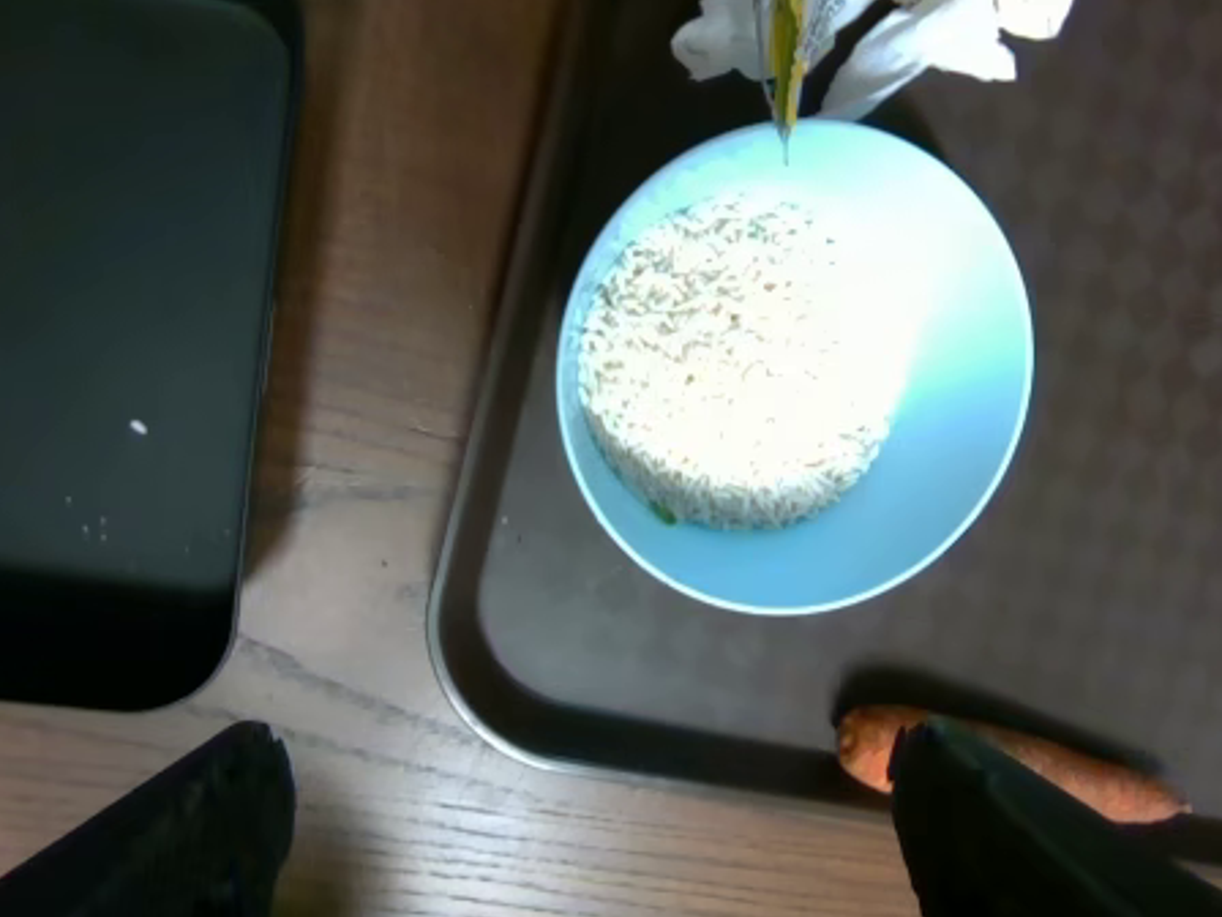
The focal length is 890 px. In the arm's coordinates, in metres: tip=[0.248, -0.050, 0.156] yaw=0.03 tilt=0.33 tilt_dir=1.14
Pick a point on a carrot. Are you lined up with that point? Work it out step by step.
Carrot: at (1119, 792)
Where the gripper would land: (495, 479)
Gap right in the image ≈ 0.203 m
Gap up in the image ≈ -0.105 m
Image right, in the arm's axes = (cos(yaw), sin(yaw)) = (cos(0.03), sin(0.03)) = (1.000, 0.030)
Image up, in the arm's axes = (-sin(yaw), cos(yaw)) = (-0.030, 1.000)
Move = gap right × image right + gap up × image up = 0.203 × (1.000, 0.030) + (-0.105) × (-0.030, 1.000) = (0.206, -0.099) m
Goal = tip + move = (0.248, -0.050) + (0.206, -0.099) = (0.454, -0.149) m
Distance to move = √(0.206² + (-0.099)²) = 0.229 m
Lined up (within 0.02 m)? 0.229 ≥ 0.02, so no
